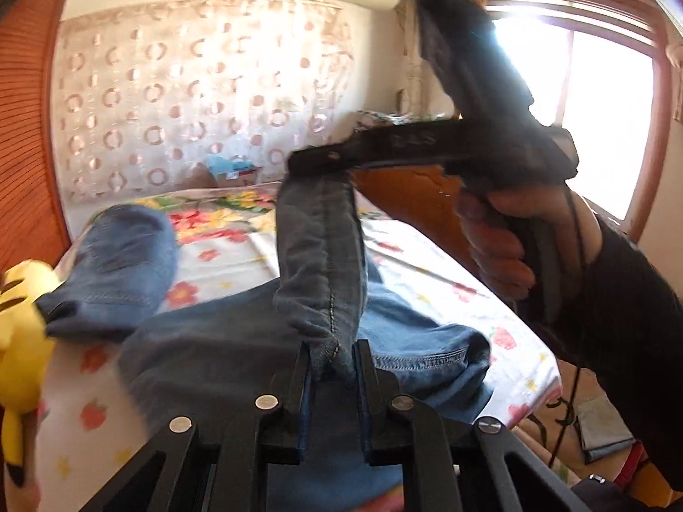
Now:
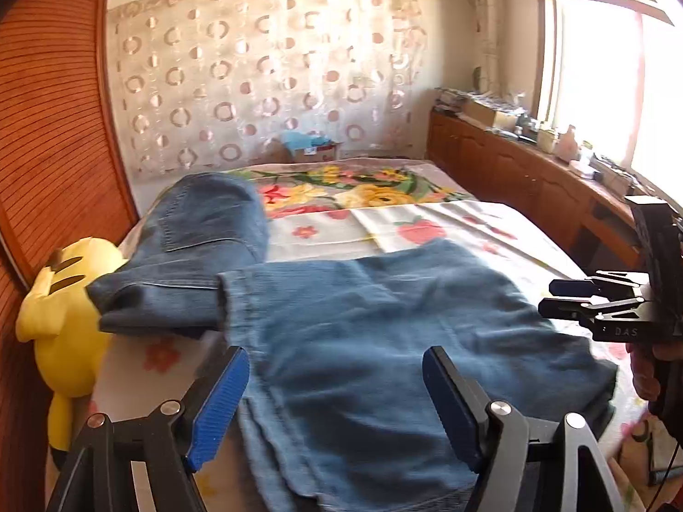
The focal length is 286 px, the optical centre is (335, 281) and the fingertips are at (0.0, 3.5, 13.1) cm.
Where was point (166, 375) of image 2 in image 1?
[96, 374]
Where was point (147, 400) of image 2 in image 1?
[83, 399]
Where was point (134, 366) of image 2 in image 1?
[73, 369]
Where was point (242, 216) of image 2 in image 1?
[153, 244]
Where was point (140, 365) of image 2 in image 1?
[77, 368]
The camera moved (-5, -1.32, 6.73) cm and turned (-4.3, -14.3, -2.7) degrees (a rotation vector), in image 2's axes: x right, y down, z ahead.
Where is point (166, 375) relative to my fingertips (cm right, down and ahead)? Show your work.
Same point in image 1: (96, 374)
Lens distortion: too large to triangulate
Estimated depth ~ 21.7 cm
Right of the camera ~ -15.4 cm
Down from the camera ~ 8.7 cm
From the fingertips = (right, down, depth) - fingertips = (-15.4, 8.7, 21.7) - (0.0, 3.5, 13.1) = (-15.4, 5.2, 8.6) cm
Is that point where the fingertips would close? no
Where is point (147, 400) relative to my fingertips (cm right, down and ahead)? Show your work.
Same point in image 1: (83, 399)
Lens distortion: too large to triangulate
Estimated depth ~ 19.6 cm
Right of the camera ~ -16.7 cm
Down from the camera ~ 10.6 cm
From the fingertips = (right, down, depth) - fingertips = (-16.7, 10.6, 19.6) - (0.0, 3.5, 13.1) = (-16.7, 7.1, 6.5) cm
Is that point where the fingertips would close? no
